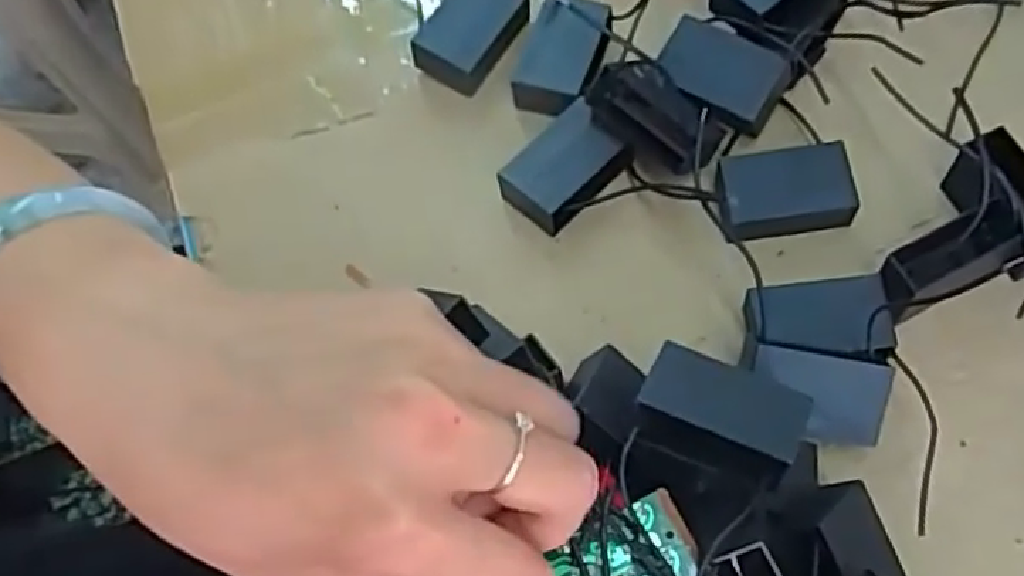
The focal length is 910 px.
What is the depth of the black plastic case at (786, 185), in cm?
34.9
